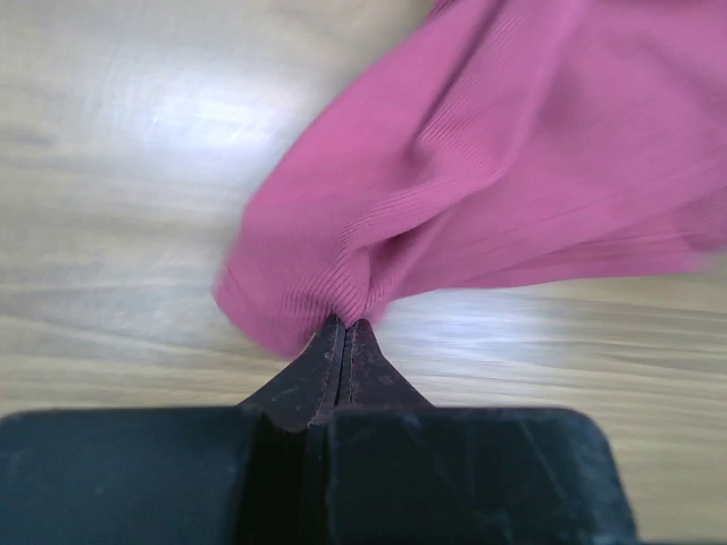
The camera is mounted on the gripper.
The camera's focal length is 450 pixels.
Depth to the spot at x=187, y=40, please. Roughly 18.4 cm.
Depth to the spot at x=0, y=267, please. Roughly 18.9 cm.
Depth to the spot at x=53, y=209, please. Roughly 18.8 cm.
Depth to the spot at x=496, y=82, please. Roughly 18.8 cm.
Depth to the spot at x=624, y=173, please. Roughly 20.9 cm.
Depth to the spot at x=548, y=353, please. Roughly 23.2 cm.
